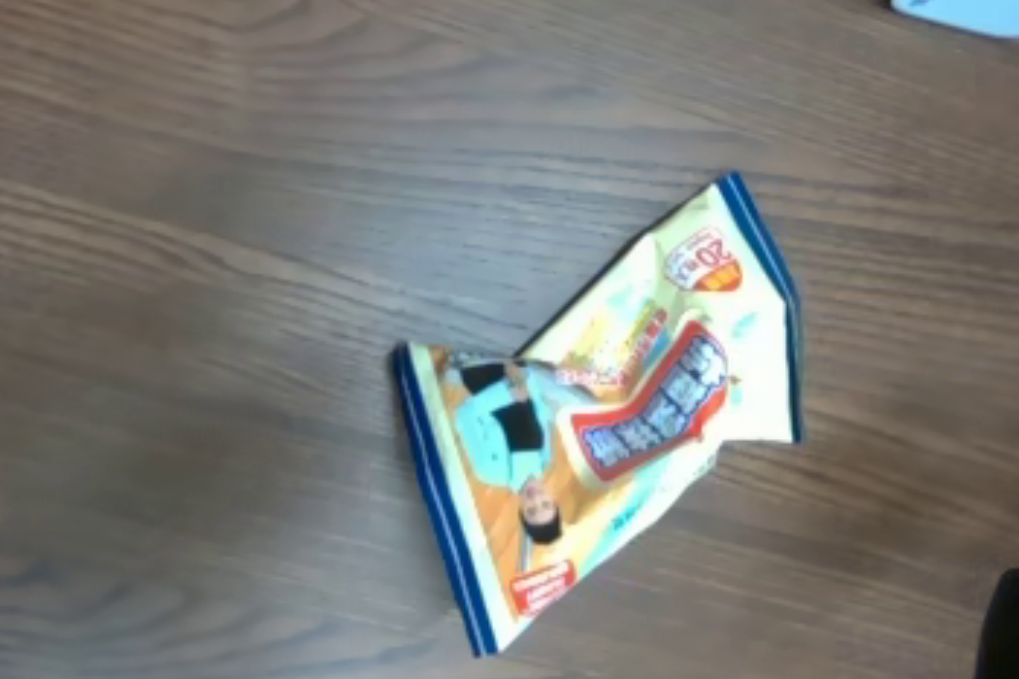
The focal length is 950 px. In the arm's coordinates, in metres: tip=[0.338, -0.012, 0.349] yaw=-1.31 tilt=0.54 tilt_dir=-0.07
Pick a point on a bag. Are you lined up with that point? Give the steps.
Bag: pixel (609, 391)
Spot straight below the gripper: (315, 398)
Error right in the picture ≈ 0.133 m
Error up in the picture ≈ 0.005 m
Picture right, in the arm's axes = (cos(yaw), sin(yaw)) = (cos(-1.31), sin(-1.31)) = (0.258, -0.966)
Picture up, in the arm's axes = (-sin(yaw), cos(yaw)) = (0.966, 0.258)
Move = error right · picture right + error up · picture up = 0.133 · (0.258, -0.966) + 0.005 · (0.966, 0.258) = (0.039, -0.127) m
New position = tip + move = (0.338, -0.012) + (0.039, -0.127) = (0.377, -0.139) m
Length of the move = √(0.039² + (-0.127)²) = 0.133 m
Lined up (within 0.02 m)? 0.133 ≥ 0.02, so no
